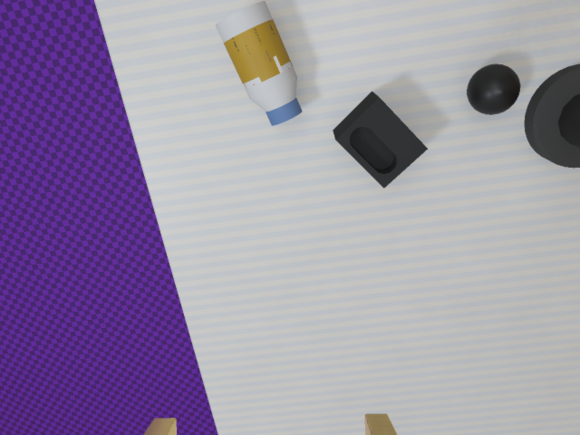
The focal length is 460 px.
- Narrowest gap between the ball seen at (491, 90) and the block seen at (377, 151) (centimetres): 5.2
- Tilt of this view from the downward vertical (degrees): 21
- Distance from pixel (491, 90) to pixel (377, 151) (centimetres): 10.4
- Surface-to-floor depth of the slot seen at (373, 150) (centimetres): 1.6
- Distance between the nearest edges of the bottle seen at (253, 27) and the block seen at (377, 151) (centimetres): 3.5
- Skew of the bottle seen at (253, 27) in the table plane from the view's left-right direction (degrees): 66
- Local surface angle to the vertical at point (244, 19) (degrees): 82
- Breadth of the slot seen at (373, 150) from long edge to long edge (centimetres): 2.1
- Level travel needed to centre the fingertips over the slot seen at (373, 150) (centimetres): 8.0
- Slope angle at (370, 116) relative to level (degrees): 0
